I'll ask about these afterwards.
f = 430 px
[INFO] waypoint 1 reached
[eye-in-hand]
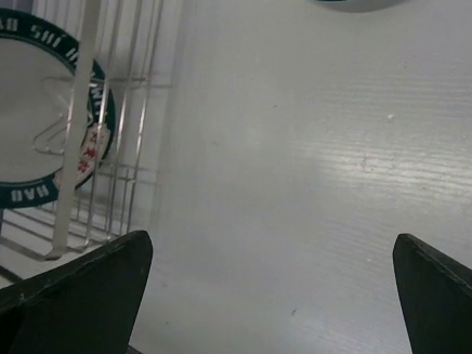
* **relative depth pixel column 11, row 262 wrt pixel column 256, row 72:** 29 cm
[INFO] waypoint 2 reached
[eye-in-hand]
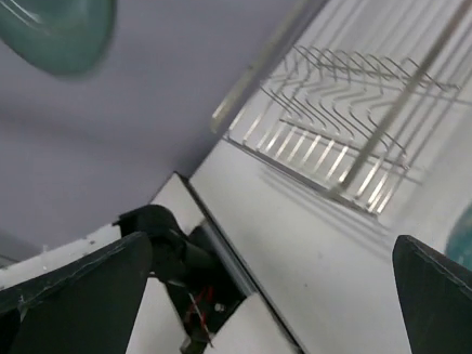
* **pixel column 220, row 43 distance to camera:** 81 cm
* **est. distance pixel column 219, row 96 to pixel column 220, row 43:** 10 cm
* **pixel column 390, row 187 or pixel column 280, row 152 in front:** pixel column 390, row 187
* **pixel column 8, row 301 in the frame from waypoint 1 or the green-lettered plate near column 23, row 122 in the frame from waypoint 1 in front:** pixel column 8, row 301 in the frame from waypoint 1
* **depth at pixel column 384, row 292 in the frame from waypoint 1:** 29 cm
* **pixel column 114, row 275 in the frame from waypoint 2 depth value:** 12 cm
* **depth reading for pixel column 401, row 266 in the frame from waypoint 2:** 13 cm
